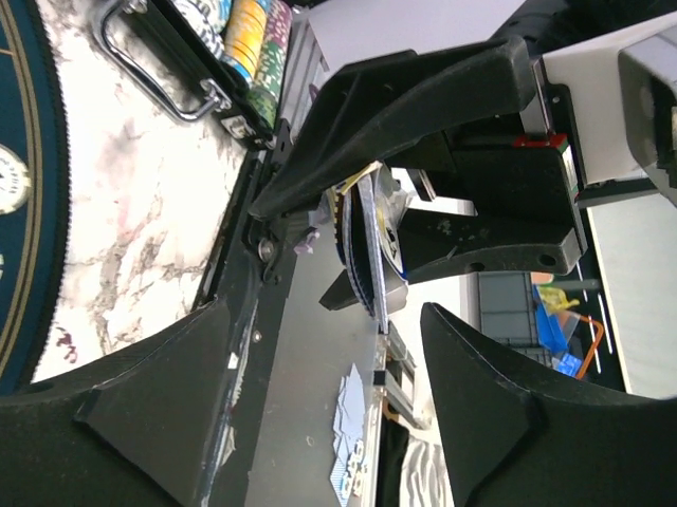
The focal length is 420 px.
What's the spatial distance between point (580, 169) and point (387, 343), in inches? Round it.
Approximately 31 inches.
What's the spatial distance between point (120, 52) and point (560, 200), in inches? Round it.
Approximately 12 inches.
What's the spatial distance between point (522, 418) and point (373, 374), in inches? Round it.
Approximately 31 inches.
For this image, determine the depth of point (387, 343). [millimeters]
Approximately 913 millimeters.
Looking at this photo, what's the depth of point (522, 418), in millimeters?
Approximately 66 millimeters.
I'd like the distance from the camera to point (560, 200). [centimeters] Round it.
Approximately 17 centimeters.
